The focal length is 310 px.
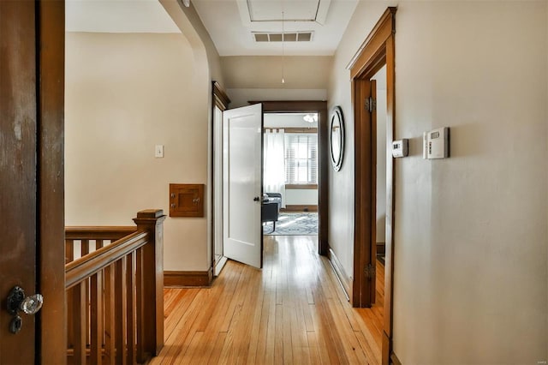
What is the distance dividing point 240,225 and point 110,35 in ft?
8.06

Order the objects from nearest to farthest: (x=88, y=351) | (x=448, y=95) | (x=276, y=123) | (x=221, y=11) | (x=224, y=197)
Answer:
(x=448, y=95), (x=88, y=351), (x=221, y=11), (x=224, y=197), (x=276, y=123)

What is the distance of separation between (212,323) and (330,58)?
10.4ft

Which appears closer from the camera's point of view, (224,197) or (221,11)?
(221,11)

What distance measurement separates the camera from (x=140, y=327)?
189 cm

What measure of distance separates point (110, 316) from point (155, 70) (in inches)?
94.7

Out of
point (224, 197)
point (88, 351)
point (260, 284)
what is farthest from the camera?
point (224, 197)

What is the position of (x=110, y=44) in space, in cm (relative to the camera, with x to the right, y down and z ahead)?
(-163, -138, 309)

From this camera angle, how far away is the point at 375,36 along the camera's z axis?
2.04 metres

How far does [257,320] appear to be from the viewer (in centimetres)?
242

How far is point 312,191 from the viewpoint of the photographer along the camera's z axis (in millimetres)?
8891

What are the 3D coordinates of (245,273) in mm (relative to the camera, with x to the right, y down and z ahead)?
(-328, 1044, 3543)

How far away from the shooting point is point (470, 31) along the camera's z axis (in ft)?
3.39

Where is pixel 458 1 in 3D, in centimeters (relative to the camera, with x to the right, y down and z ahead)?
(66, -64, 110)

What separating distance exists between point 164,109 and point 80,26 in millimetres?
1069

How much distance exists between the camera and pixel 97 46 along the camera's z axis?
3.08 meters

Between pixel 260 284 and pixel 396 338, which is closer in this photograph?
pixel 396 338

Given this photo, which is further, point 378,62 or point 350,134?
point 350,134

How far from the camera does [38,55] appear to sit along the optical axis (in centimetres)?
77

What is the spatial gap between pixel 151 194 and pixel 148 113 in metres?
0.81

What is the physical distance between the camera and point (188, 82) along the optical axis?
3.11m

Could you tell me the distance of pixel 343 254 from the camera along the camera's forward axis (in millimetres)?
3139

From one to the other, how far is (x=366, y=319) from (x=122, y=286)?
179cm
